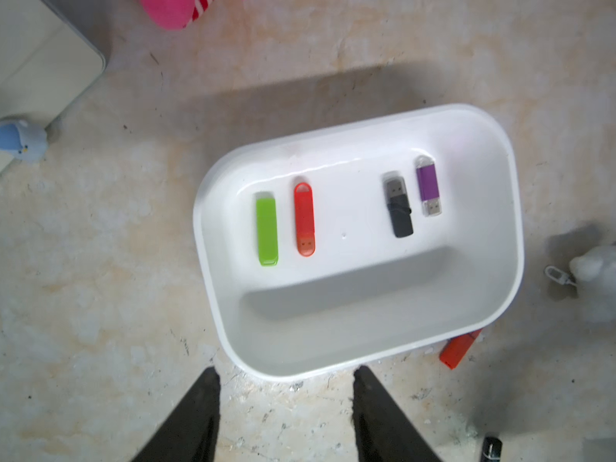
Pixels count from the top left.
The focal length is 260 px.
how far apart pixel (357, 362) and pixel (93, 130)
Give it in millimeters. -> 282
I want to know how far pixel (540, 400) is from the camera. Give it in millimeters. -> 301
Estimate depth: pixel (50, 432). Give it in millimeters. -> 230
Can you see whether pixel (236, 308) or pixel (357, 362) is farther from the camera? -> pixel (236, 308)
